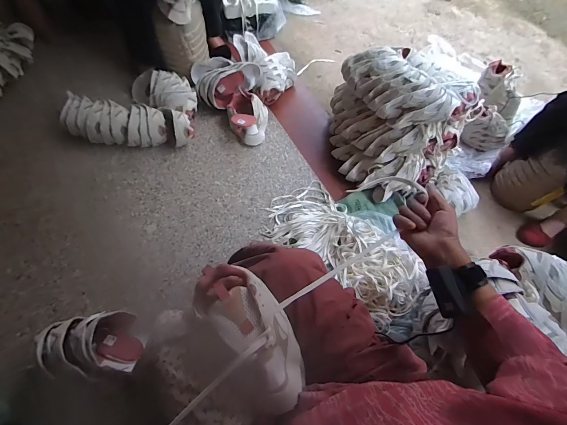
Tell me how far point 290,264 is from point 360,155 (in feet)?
2.277

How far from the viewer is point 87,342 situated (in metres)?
0.761

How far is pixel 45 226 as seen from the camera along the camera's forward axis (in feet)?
3.374

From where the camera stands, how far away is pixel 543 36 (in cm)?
203.3

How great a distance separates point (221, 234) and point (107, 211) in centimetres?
41.7

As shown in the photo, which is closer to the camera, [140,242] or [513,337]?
[513,337]

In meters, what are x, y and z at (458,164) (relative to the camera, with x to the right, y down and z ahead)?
(0.750, -0.207, 1.291)

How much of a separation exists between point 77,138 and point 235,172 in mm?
652

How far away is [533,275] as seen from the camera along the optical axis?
25.68 inches

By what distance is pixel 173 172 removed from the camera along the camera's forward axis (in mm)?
1148

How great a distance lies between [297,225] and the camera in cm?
101.3

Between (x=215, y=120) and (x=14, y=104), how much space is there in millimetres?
846

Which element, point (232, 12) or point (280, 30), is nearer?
point (232, 12)

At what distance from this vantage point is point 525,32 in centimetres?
203.6

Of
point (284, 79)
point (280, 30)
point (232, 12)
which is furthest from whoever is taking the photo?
point (280, 30)

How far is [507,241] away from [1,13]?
239.3cm

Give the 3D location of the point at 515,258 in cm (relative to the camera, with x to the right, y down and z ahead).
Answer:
(52.6, 10.4, 68.1)

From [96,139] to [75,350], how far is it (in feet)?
2.462

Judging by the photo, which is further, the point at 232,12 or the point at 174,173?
the point at 232,12

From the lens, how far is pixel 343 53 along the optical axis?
63.46 inches

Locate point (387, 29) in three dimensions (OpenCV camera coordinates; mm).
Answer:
(627, -1108, 1815)

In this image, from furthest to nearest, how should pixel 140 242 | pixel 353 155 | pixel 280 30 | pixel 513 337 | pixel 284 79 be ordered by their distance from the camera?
pixel 280 30 > pixel 284 79 > pixel 353 155 > pixel 140 242 > pixel 513 337

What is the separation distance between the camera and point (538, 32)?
205.0 cm
